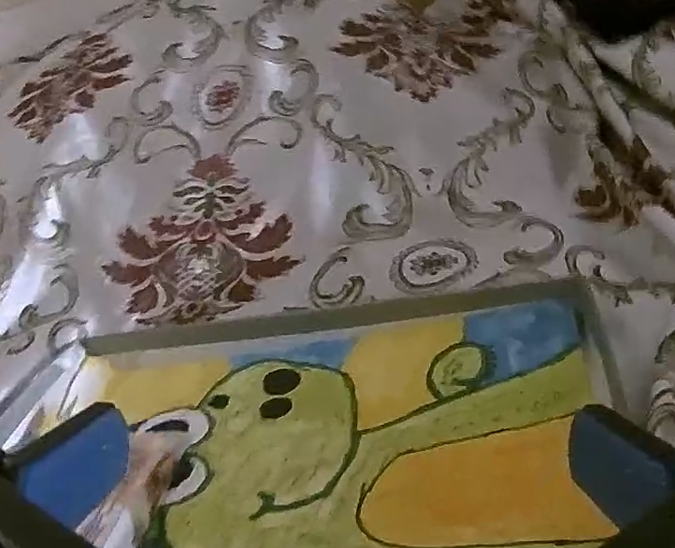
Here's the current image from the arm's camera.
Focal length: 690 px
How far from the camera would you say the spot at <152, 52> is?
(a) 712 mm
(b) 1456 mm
(a)
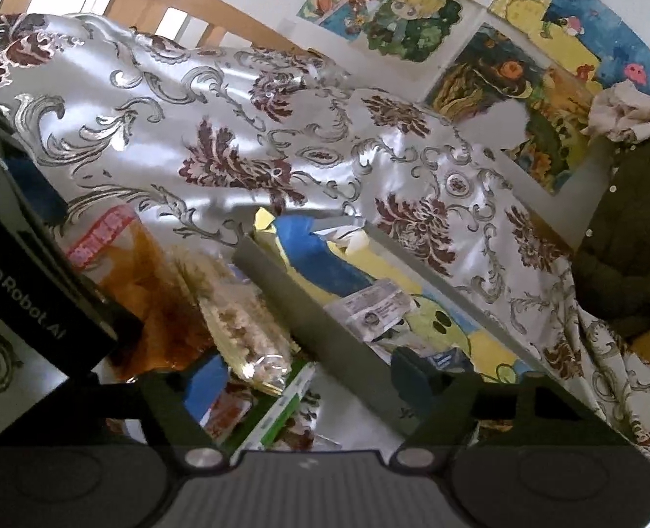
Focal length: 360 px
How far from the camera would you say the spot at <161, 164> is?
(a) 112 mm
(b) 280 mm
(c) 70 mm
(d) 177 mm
(b)
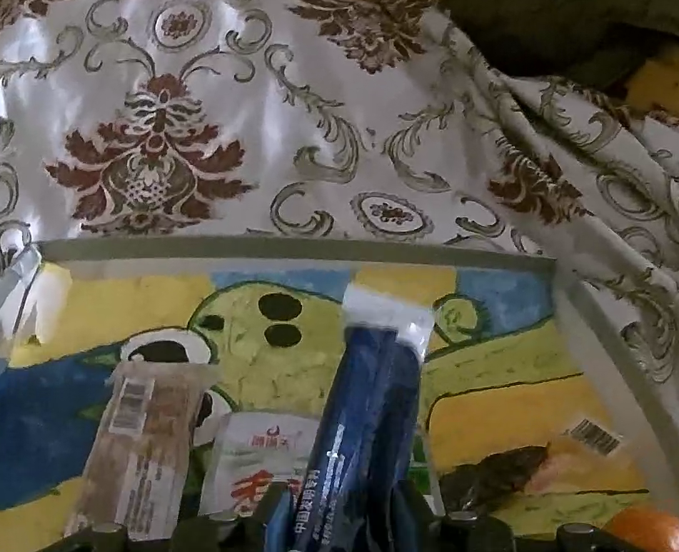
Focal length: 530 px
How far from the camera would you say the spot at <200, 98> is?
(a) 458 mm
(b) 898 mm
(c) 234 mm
(a)
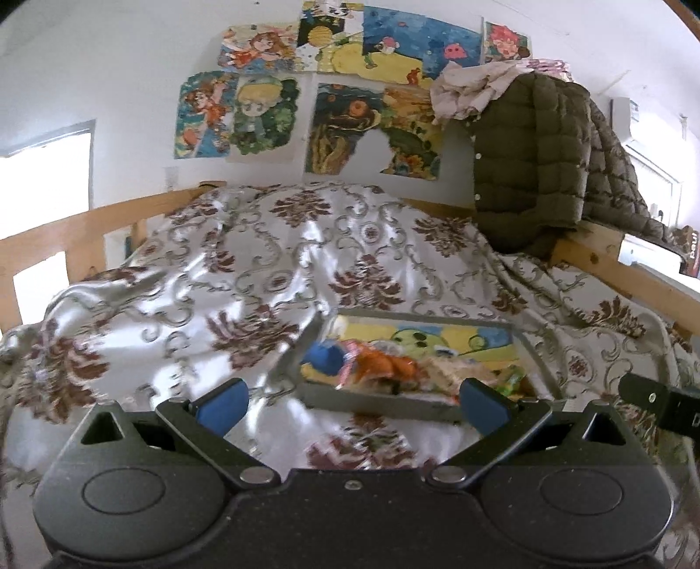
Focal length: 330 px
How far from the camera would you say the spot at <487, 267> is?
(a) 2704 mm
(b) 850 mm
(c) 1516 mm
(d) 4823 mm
(b)
